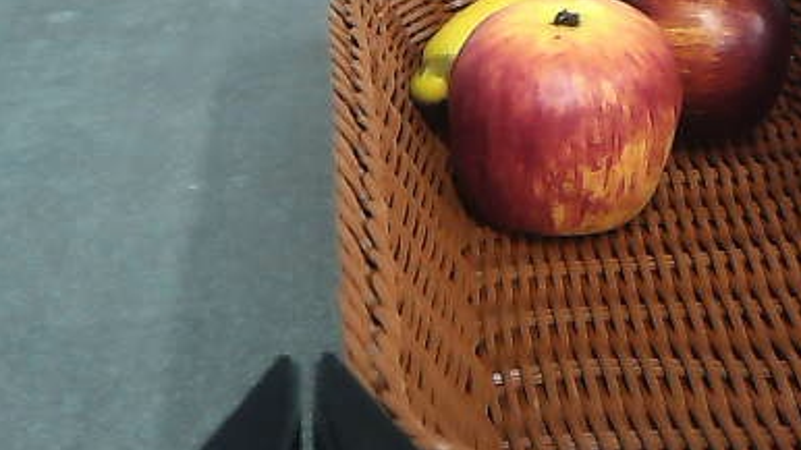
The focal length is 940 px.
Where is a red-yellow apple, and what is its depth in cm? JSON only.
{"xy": [567, 77], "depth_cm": 26.7}
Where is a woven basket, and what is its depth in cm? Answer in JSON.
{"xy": [714, 382], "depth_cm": 24.9}
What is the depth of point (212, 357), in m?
0.290
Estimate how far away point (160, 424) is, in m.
0.271
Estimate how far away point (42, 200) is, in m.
0.375
